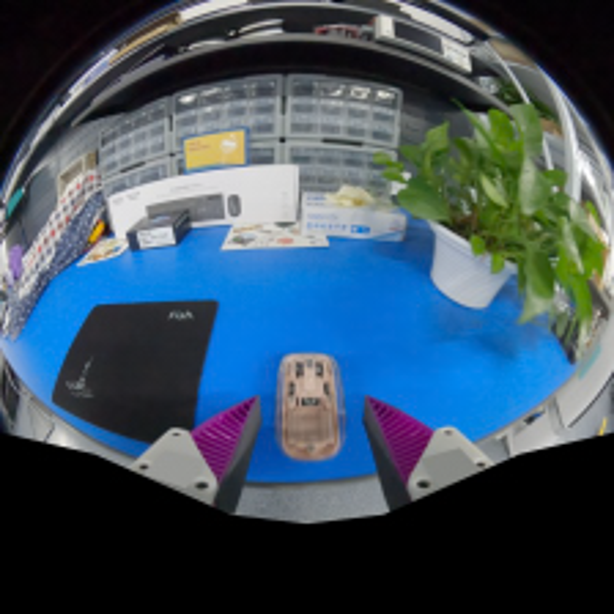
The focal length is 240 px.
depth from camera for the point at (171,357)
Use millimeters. 239
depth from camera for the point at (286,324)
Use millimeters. 292
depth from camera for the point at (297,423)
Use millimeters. 176
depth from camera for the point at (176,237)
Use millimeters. 453
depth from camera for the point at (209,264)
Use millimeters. 398
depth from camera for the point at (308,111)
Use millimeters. 417
